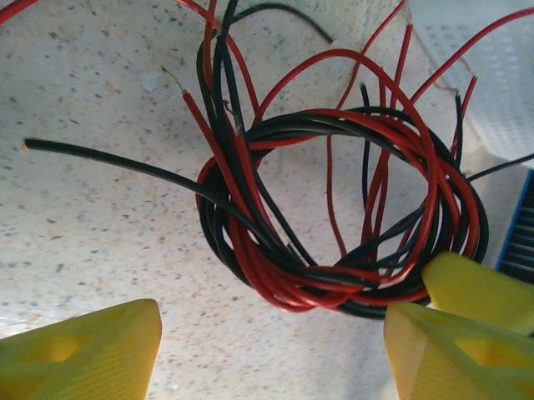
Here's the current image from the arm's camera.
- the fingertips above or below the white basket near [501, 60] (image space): below
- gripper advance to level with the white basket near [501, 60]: 7.5 inches
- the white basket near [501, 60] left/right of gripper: right
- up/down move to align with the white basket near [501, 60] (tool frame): 2.2 inches up
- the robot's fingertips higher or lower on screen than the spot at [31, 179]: lower
